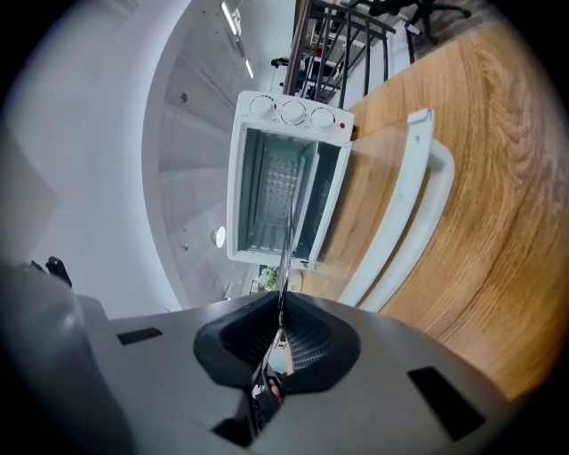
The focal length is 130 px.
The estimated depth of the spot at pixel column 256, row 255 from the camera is 38.6 centimeters.
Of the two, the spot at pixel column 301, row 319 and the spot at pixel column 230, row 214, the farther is the spot at pixel column 230, row 214.
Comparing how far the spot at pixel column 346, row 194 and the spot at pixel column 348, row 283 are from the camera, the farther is the spot at pixel column 346, row 194.
